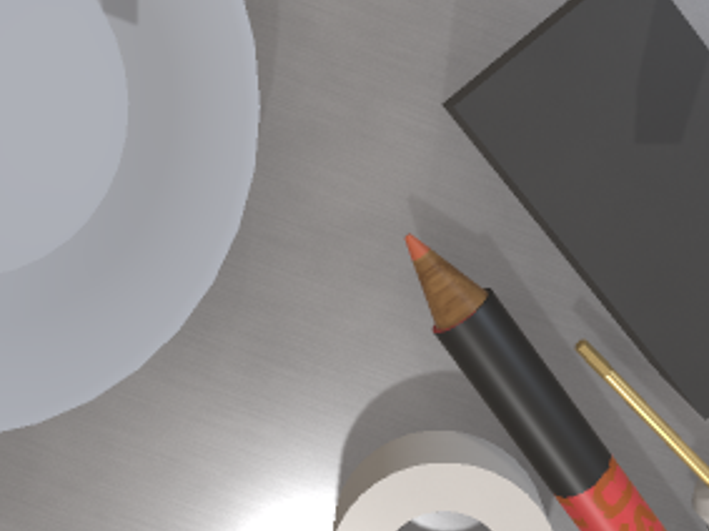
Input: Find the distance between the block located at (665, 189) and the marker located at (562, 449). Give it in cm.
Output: 7.0 cm
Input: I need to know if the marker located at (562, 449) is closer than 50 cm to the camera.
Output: yes
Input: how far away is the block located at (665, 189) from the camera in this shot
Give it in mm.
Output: 165 mm
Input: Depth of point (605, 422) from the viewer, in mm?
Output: 214 mm
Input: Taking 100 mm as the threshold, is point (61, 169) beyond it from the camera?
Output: yes
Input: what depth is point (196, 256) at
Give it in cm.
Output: 18.7 cm
